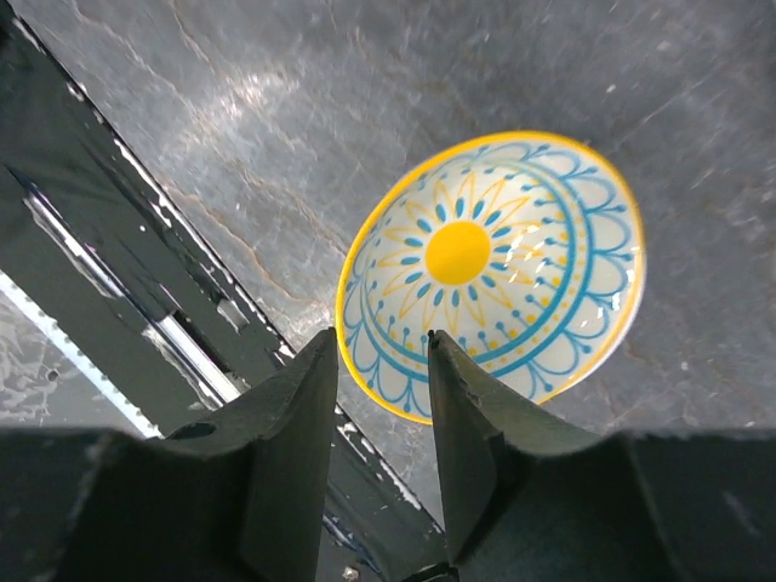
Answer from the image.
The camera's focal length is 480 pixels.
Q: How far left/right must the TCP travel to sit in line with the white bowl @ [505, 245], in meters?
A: Right 0.055 meters.
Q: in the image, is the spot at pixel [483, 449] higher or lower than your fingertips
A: Lower.
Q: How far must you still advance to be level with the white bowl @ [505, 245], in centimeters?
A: 7.1 centimeters.
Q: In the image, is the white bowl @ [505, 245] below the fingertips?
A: No.
